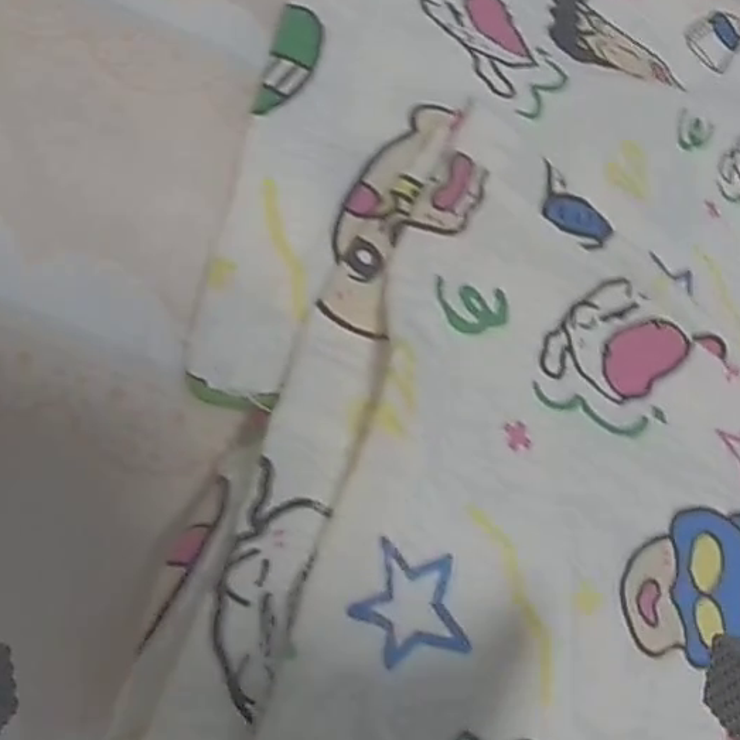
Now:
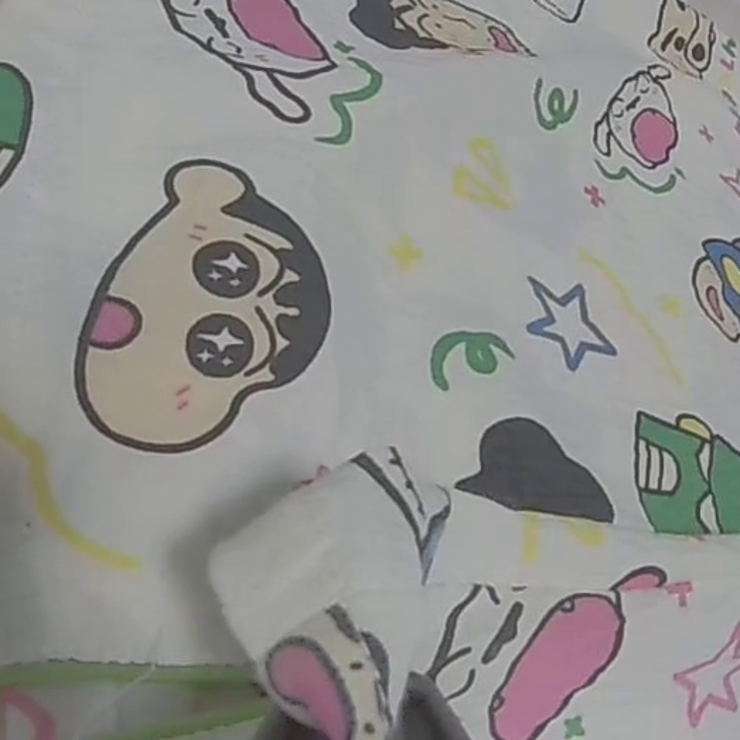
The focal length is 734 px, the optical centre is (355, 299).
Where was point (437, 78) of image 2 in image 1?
[606, 90]
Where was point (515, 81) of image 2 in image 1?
[665, 106]
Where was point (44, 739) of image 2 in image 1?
[280, 453]
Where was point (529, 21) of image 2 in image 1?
[684, 63]
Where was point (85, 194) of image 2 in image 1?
[356, 110]
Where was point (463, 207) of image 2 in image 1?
[611, 189]
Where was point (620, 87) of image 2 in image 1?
out of view
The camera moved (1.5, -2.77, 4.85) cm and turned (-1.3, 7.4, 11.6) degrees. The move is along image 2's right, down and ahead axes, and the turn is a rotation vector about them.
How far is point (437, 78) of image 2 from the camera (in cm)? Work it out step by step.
In image 1: (606, 90)
Lens distortion: too large to triangulate
Depth by eye ≈ 18.0 cm
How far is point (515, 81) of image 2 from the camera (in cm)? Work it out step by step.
In image 1: (665, 106)
Lens distortion: too large to triangulate
Depth by eye ≈ 19.6 cm
